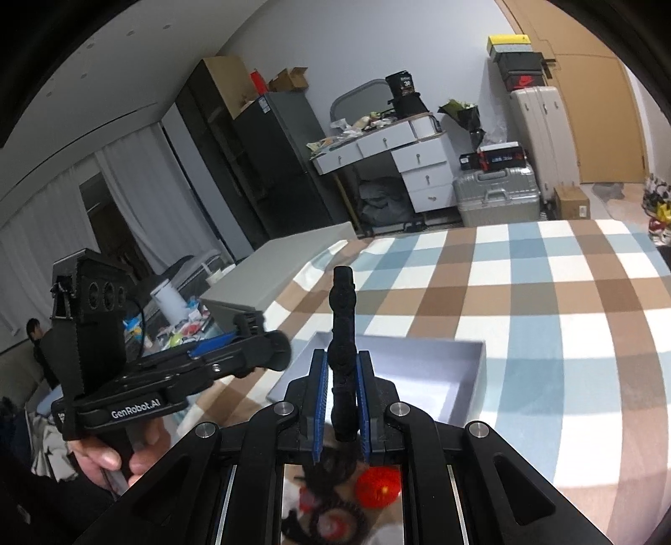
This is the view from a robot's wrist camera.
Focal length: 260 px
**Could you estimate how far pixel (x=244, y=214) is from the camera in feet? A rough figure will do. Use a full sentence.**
The camera is separated from pixel (x=244, y=214) by 9 feet.

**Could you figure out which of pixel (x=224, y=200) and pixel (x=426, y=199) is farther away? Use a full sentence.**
Seen from the camera, of pixel (x=224, y=200) and pixel (x=426, y=199) the further one is pixel (x=224, y=200).

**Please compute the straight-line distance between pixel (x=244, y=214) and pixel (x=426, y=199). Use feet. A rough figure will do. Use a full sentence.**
The segment joining pixel (x=244, y=214) and pixel (x=426, y=199) has a length of 6 feet.

